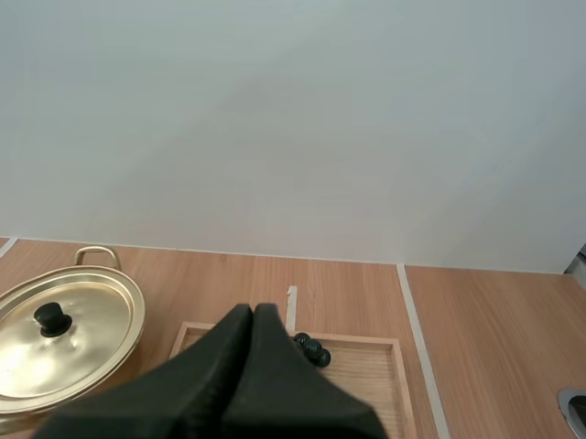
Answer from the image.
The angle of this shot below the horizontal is 38°.
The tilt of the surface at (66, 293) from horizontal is 8°.
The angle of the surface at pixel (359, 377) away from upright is 89°.
